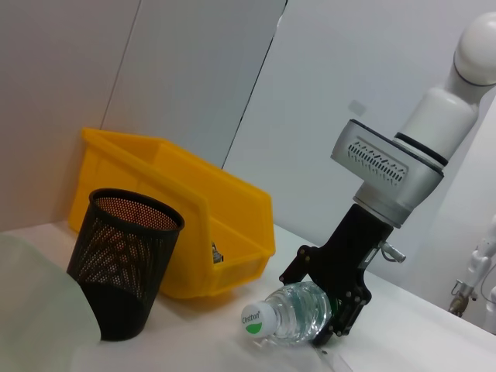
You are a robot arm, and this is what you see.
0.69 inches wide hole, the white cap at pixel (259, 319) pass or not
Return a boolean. False
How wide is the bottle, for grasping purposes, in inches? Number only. 2.4
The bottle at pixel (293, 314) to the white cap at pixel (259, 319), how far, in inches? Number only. 1.6
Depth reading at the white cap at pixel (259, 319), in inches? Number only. 17.2
